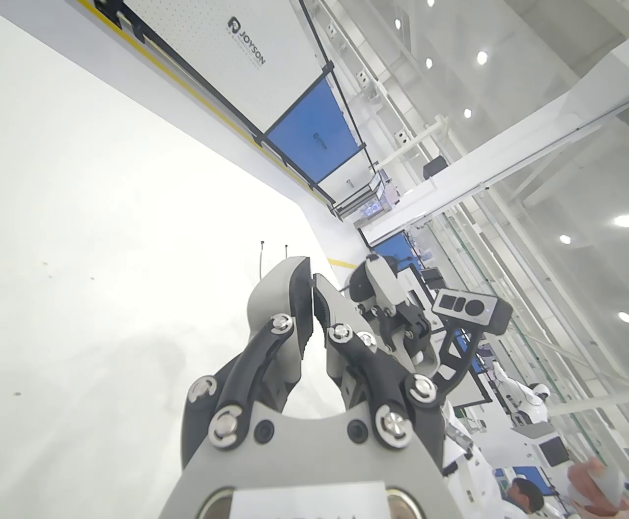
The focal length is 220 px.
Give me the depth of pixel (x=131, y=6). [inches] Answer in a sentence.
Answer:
Relative to the camera, pixel (x=131, y=6) sits at a depth of 44.7 inches.
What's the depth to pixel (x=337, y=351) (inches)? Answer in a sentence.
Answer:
From the lens, pixel (x=337, y=351) is about 3.2 inches away.
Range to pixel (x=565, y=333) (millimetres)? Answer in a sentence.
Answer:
In this image, the depth of pixel (x=565, y=333) is roughly 3379 millimetres.
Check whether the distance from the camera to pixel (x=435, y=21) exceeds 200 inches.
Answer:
nope
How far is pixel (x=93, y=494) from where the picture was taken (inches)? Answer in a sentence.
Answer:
Pixel (x=93, y=494) lies at roughly 5.4 inches from the camera.
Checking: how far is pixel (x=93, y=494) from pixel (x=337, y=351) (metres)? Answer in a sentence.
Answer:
The distance of pixel (x=93, y=494) from pixel (x=337, y=351) is about 0.191 metres.
